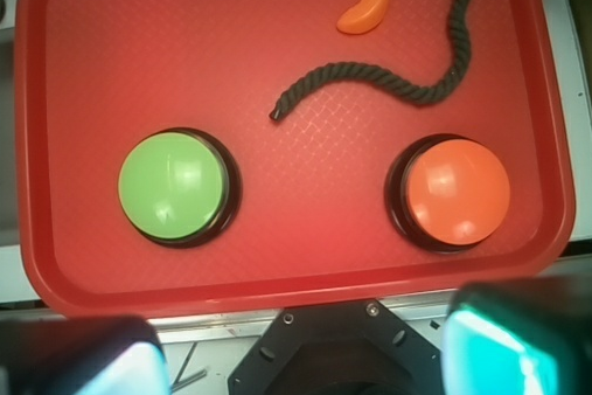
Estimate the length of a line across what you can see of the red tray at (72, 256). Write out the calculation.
Physical size ~ 43.4 cm
Edges: (17, 132), (555, 84)
Size in pixels = sqrt((555 - 17)**2 + (132 - 84)**2) = 540 px
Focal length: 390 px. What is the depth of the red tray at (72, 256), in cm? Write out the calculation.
Distance from the camera = focal length * physical size / size in pixels = 390 * 43.4 / 540 = 31.3 cm
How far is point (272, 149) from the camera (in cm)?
30.3
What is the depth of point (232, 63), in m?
0.307
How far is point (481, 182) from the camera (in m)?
0.263
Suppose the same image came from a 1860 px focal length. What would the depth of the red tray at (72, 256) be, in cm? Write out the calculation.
Distance from the camera = focal length * physical size / size in pixels = 1860 * 43.4 / 540 = 149.5 cm
